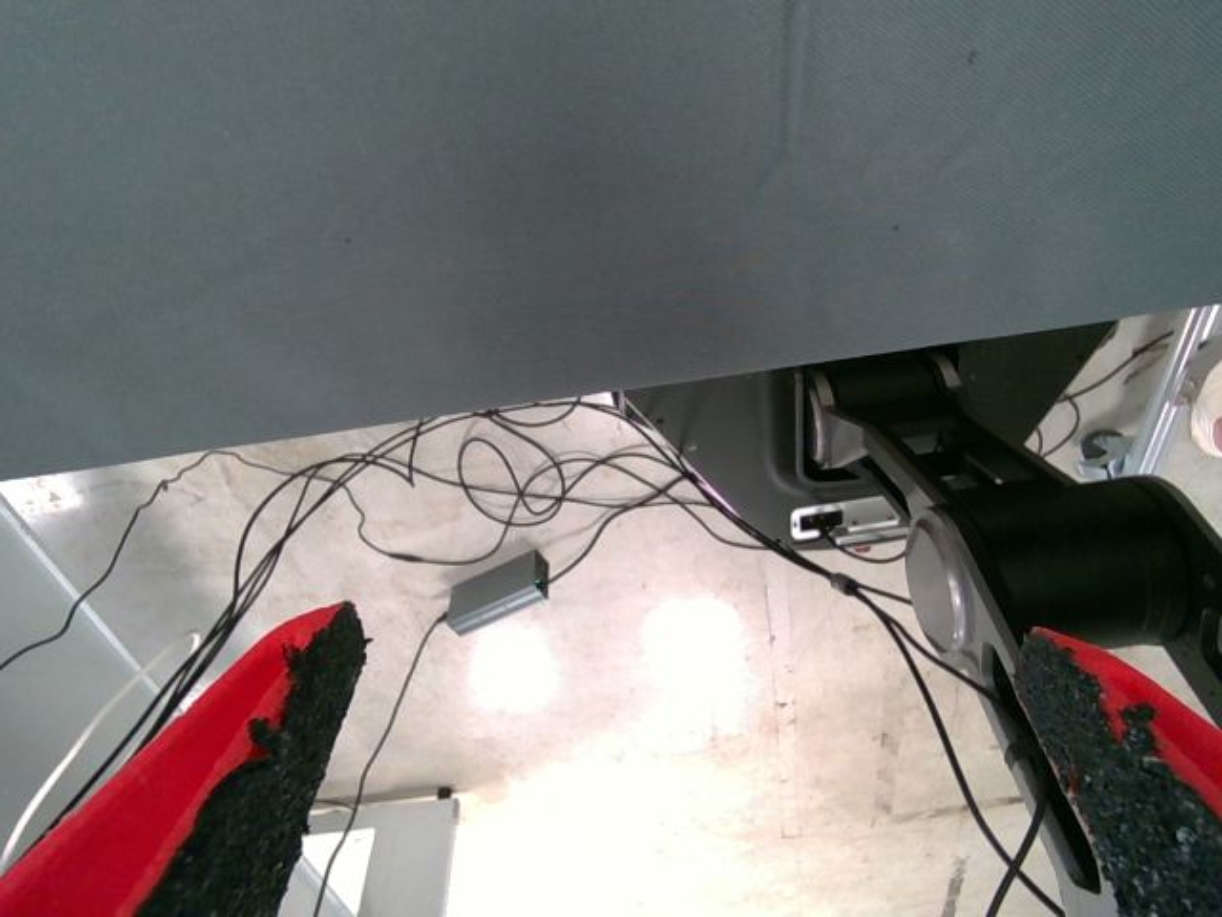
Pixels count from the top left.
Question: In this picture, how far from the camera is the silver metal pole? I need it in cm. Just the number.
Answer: 118.5

